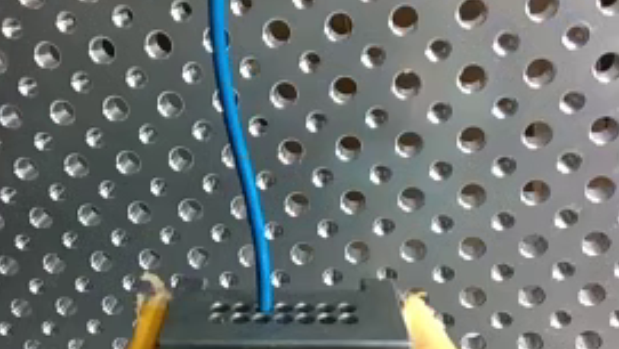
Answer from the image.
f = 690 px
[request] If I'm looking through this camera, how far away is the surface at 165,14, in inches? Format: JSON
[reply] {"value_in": 8.9}
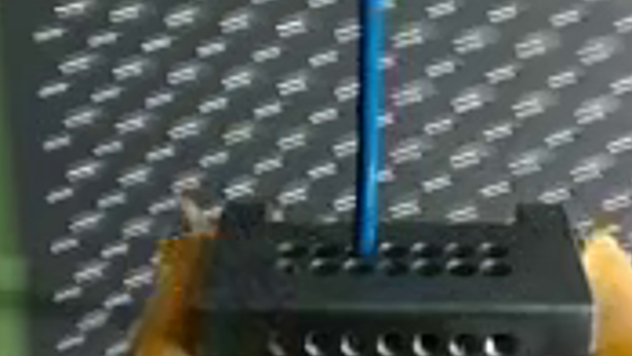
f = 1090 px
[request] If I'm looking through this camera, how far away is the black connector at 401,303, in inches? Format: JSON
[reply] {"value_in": 4.3}
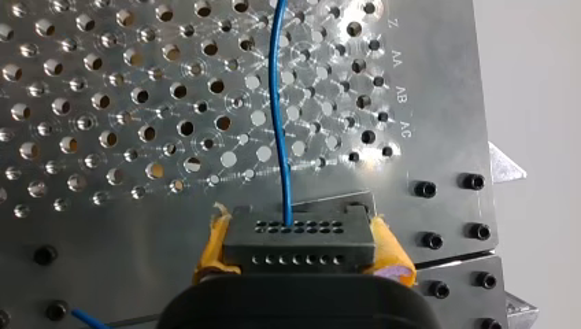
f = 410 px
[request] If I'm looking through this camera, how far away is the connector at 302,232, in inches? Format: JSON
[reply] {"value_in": 4.5}
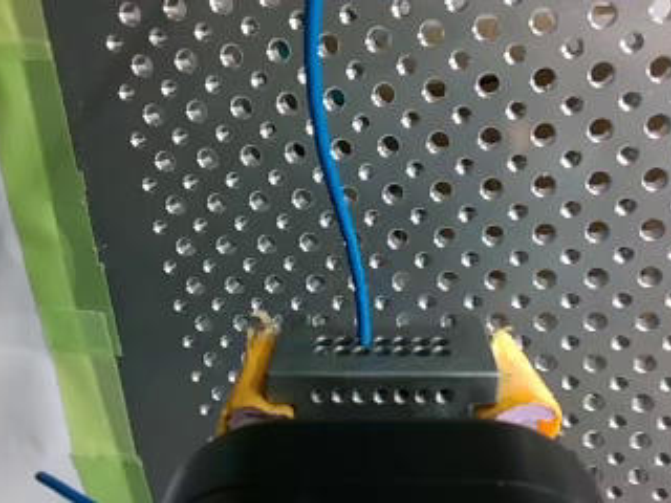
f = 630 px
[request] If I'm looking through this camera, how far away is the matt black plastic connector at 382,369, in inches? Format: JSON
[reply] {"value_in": 4.2}
